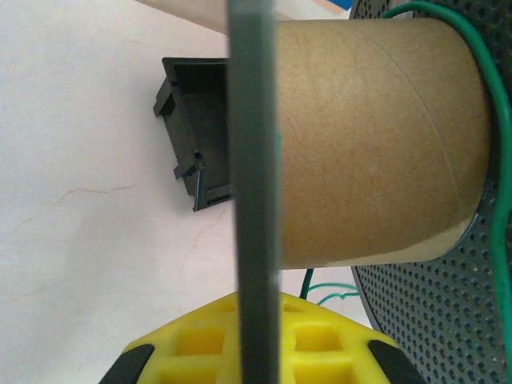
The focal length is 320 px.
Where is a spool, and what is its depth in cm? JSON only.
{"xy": [385, 119], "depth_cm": 7.6}
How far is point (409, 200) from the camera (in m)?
0.080
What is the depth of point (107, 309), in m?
0.340
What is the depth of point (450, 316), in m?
0.100
